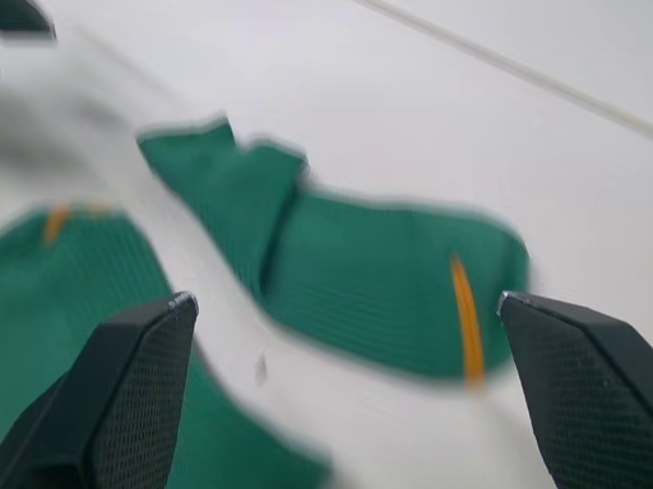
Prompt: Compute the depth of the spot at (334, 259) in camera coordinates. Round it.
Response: 19 cm.

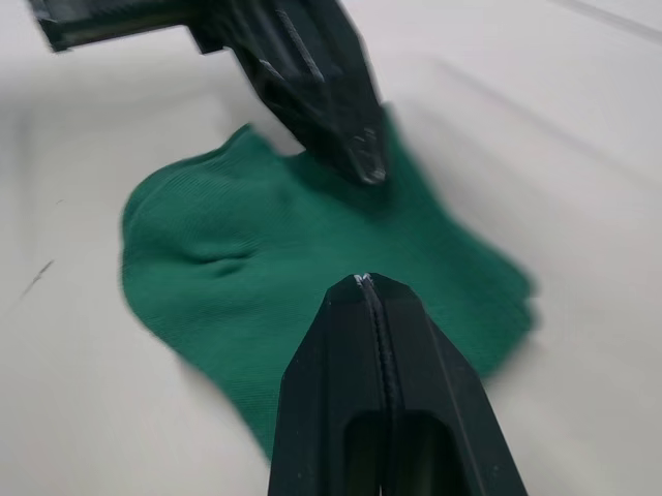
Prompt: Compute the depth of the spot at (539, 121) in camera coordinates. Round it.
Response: 19 cm.

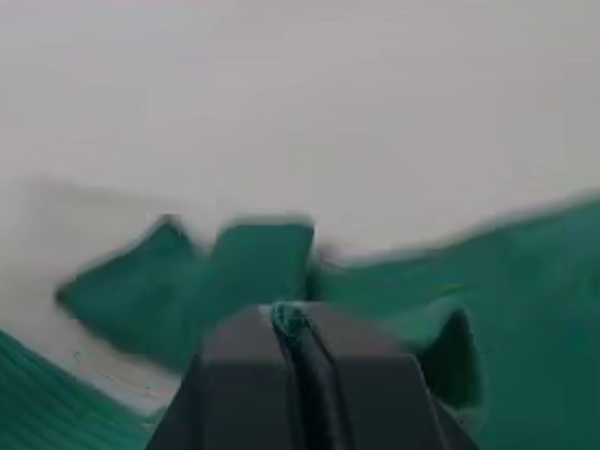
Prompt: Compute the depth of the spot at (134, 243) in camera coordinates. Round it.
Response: 27 cm.

